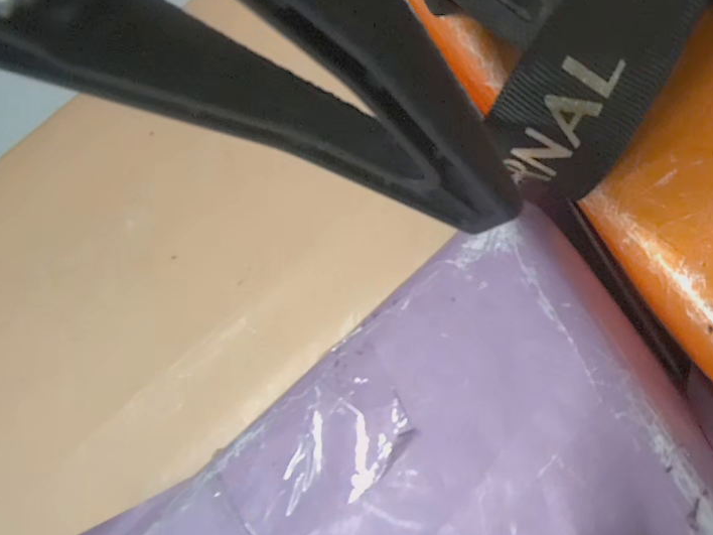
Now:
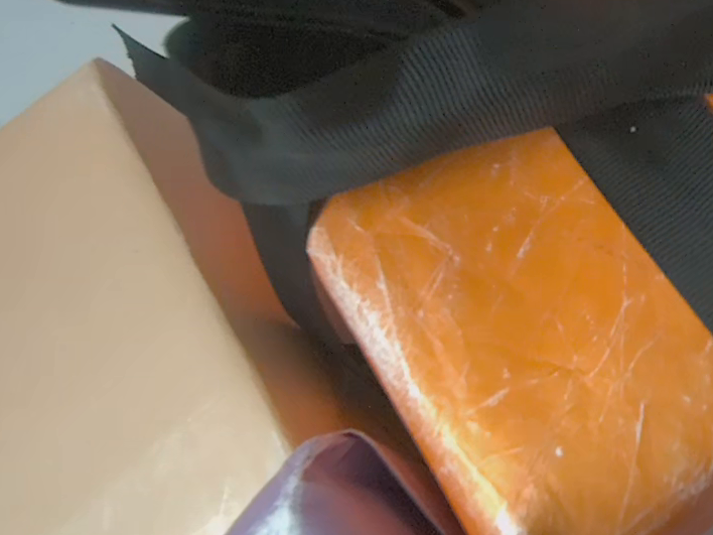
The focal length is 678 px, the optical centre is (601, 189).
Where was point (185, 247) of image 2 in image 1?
hidden
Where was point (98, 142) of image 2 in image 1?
out of view
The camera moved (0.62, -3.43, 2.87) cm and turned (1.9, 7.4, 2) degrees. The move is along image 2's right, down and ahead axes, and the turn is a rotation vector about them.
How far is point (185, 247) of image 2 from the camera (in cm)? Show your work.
Match in image 1: hidden, so can't triangulate
Estimated depth: about 15.4 cm
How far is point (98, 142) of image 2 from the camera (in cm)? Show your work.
Match in image 1: out of view, so can't triangulate
Estimated depth: about 16.7 cm
